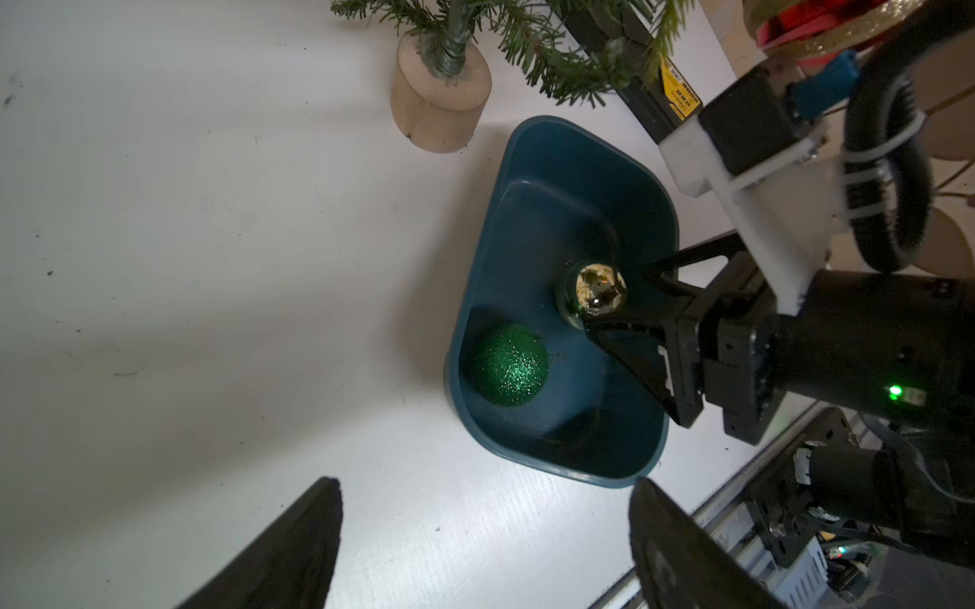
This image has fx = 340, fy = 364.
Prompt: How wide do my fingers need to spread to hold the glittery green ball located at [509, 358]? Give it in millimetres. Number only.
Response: 51

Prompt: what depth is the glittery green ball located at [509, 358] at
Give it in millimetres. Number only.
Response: 226

